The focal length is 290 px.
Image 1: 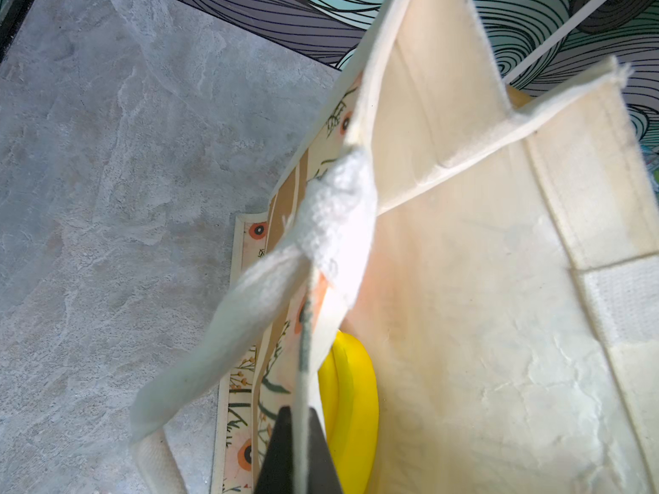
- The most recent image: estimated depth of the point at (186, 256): 306 millimetres
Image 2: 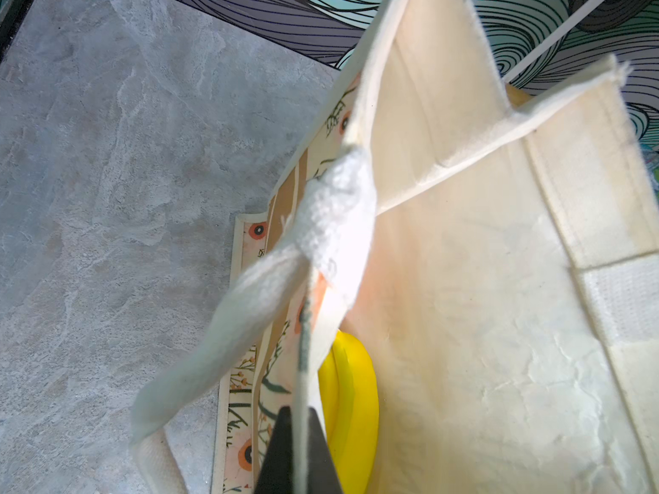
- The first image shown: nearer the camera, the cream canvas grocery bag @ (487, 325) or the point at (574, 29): The cream canvas grocery bag @ (487, 325)
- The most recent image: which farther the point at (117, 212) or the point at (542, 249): The point at (117, 212)
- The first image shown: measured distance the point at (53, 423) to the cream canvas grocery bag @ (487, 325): 369 millimetres
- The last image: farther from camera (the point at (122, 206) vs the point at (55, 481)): The point at (122, 206)
